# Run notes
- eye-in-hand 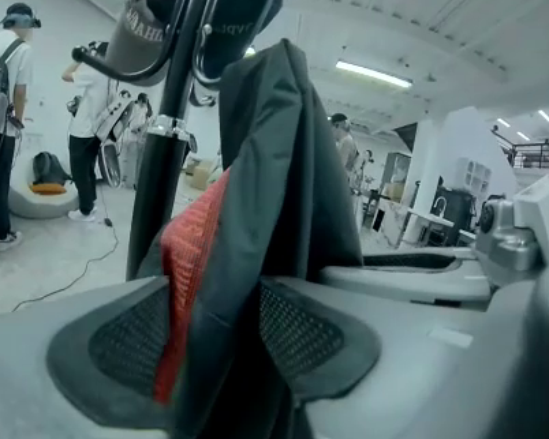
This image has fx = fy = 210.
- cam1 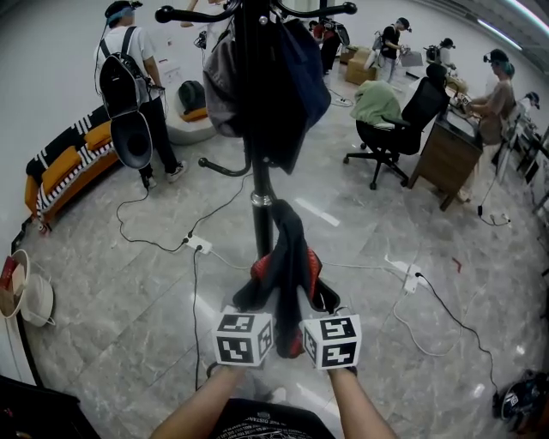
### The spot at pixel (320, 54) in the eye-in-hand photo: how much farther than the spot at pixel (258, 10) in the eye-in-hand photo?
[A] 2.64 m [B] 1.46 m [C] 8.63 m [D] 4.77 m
[A]

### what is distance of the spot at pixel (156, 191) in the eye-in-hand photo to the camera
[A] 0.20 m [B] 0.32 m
[A]

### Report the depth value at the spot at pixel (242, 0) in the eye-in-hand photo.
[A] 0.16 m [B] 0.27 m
[A]

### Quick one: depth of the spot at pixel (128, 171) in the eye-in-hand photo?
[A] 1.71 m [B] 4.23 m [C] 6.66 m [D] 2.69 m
[D]

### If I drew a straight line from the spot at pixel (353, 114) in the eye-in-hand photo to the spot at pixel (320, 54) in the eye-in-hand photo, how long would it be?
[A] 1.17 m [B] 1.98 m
[B]

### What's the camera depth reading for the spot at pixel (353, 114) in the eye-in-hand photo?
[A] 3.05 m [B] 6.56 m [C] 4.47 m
[C]

